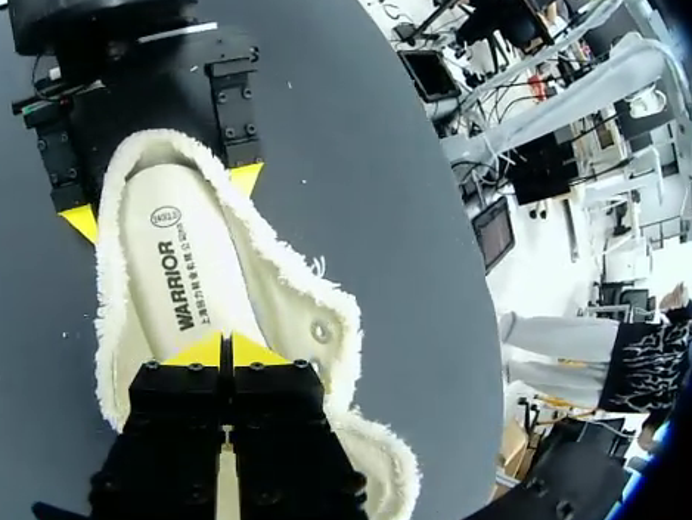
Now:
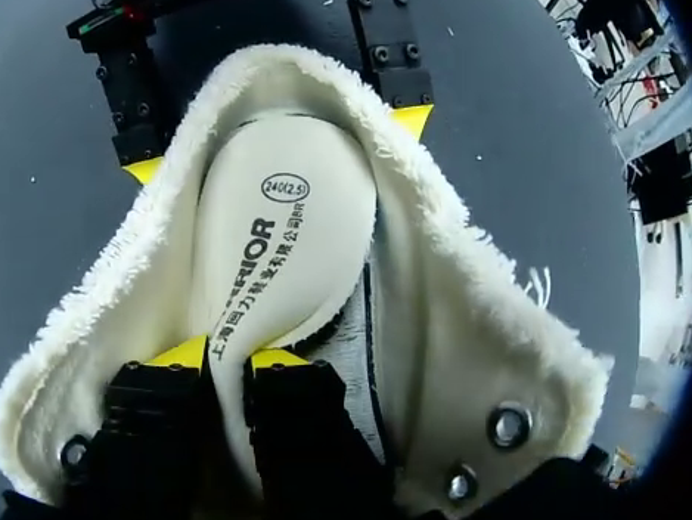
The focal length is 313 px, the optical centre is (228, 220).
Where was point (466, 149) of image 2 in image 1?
[297, 180]
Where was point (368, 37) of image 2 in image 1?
[221, 122]
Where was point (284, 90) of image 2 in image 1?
[161, 154]
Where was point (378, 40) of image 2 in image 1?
[228, 124]
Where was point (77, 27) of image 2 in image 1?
[20, 107]
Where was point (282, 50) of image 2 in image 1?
[162, 135]
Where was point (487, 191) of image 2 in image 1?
[313, 207]
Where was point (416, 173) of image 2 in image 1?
[243, 214]
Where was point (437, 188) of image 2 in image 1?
[254, 222]
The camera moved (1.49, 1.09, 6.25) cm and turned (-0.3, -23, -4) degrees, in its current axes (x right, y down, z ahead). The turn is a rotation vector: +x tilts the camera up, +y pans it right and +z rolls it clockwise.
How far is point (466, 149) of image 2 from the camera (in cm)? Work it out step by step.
In image 1: (297, 180)
Lens distortion: too large to triangulate
Depth by eye ≈ 11.5 cm
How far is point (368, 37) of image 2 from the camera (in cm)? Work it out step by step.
In image 1: (221, 122)
Lens distortion: too large to triangulate
Depth by eye ≈ 8.4 cm
